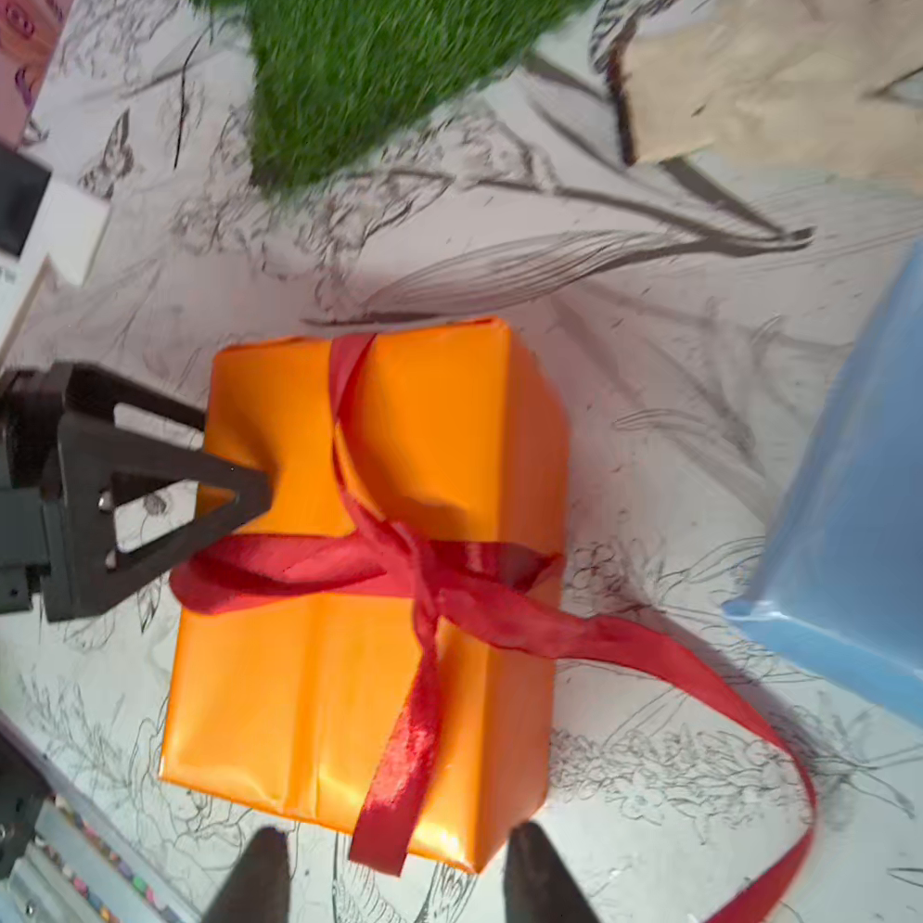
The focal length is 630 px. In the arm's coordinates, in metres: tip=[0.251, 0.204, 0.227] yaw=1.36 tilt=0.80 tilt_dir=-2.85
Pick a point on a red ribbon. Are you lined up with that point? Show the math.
Red ribbon: at (467, 582)
Going straight down, the gripper lands at: (608, 728)
Gap right in the picture ≈ -0.025 m
Gap up in the picture ≈ 0.052 m
Picture right, in the arm's axes = (cos(yaw), sin(yaw)) = (cos(1.36), sin(1.36)) = (0.209, 0.978)
Picture up, in the arm's axes = (-sin(yaw), cos(yaw)) = (-0.978, 0.209)
Move = gap right * picture right + gap up * picture up = -0.025 * (0.209, 0.978) + 0.052 * (-0.978, 0.209) = (-0.056, -0.014) m
Target = tip + move = (0.251, 0.204) + (-0.056, -0.014) = (0.195, 0.190) m
Distance to move = sqrt((-0.056)^2 + (-0.014)^2) = 0.058 m
Lined up (within 0.02 m)? 0.058 >= 0.02, so no
